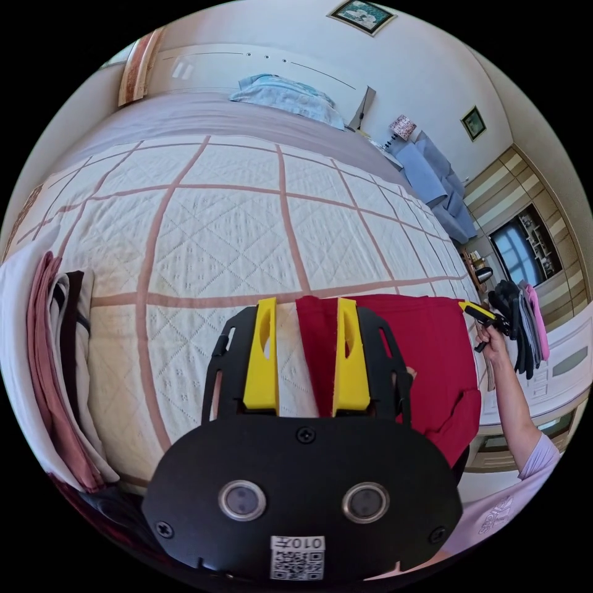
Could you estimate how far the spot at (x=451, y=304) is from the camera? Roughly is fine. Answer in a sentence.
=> The depth of the spot at (x=451, y=304) is 36 cm.
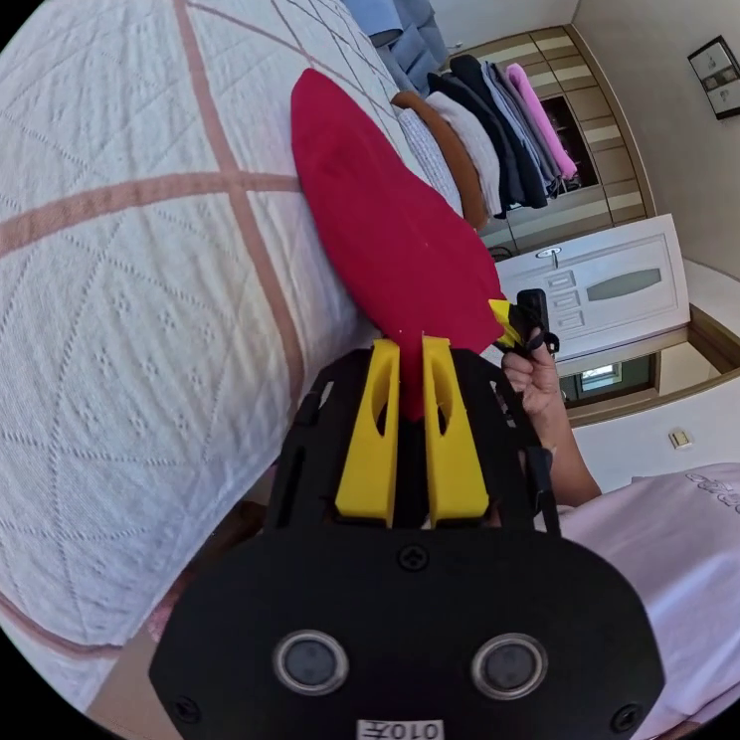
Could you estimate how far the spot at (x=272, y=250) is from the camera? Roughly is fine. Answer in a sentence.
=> The depth of the spot at (x=272, y=250) is 14 cm.
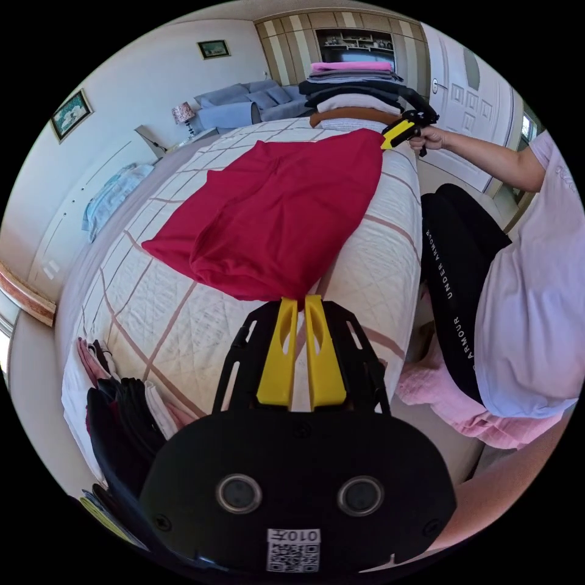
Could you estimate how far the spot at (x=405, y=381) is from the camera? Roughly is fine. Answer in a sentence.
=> The depth of the spot at (x=405, y=381) is 40 cm.
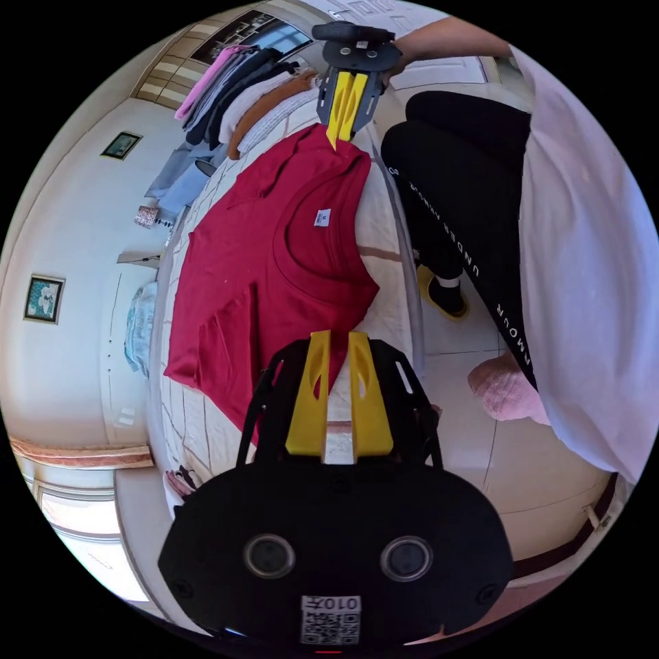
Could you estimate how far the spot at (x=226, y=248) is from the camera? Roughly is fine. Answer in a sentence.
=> The depth of the spot at (x=226, y=248) is 35 cm.
